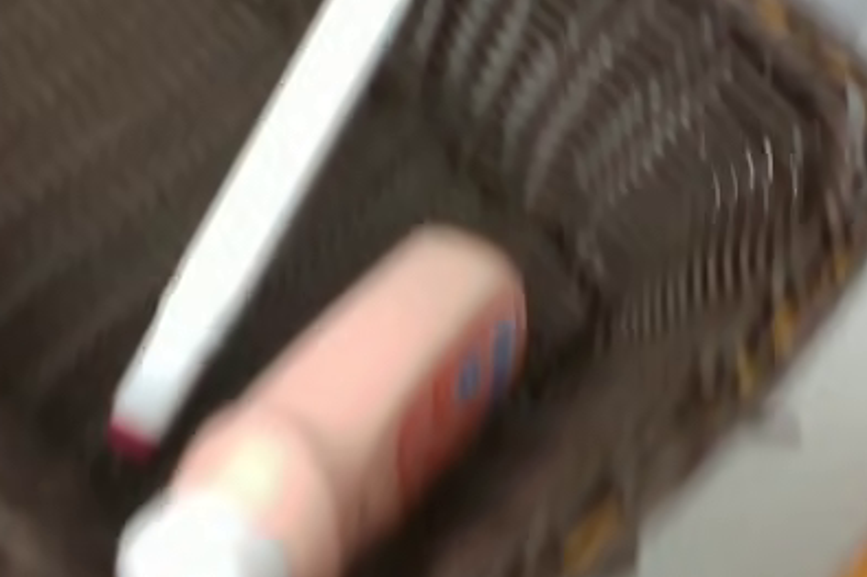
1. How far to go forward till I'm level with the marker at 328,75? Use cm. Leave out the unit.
25.5
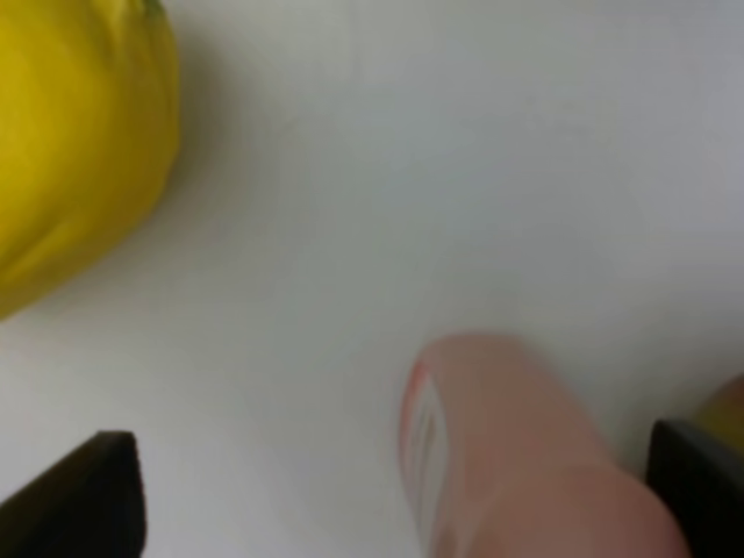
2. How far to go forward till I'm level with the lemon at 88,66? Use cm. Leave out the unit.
1.5
